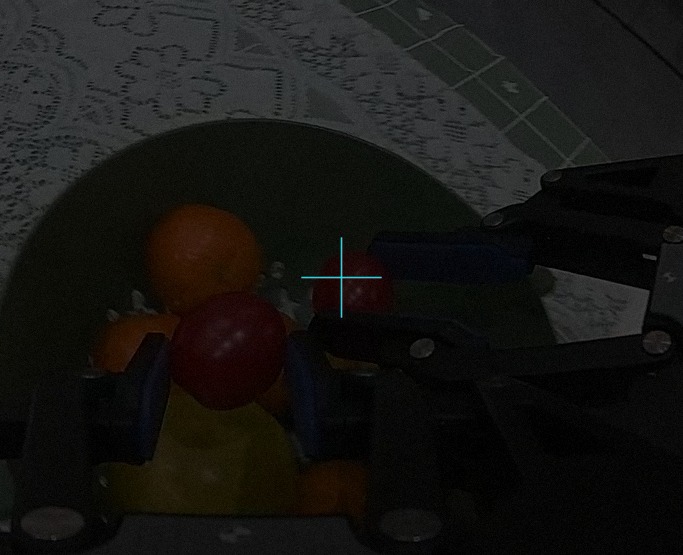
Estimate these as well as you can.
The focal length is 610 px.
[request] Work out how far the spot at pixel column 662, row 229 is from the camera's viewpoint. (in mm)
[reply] 157
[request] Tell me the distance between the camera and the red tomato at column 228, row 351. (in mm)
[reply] 144
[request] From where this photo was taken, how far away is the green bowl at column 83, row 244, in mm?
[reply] 196
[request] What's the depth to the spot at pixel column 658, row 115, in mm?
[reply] 1492
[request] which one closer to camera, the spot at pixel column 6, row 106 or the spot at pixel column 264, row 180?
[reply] spot at pixel column 264, row 180
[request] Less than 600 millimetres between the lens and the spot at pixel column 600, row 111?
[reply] No.
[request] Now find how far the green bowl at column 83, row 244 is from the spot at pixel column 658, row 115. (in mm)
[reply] 1679
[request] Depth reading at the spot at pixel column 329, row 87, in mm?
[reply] 380
